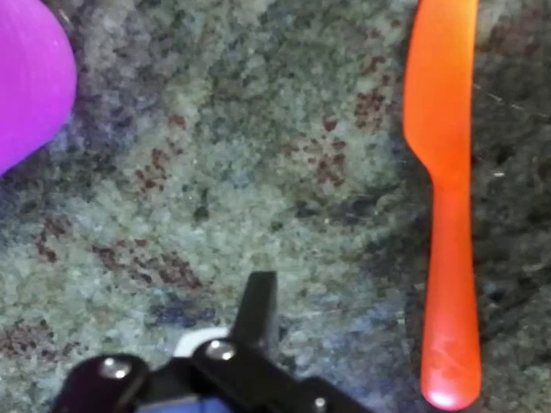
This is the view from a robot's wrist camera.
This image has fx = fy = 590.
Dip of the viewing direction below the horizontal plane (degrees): 75
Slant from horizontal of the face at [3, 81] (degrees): 82
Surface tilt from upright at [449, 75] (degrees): 86
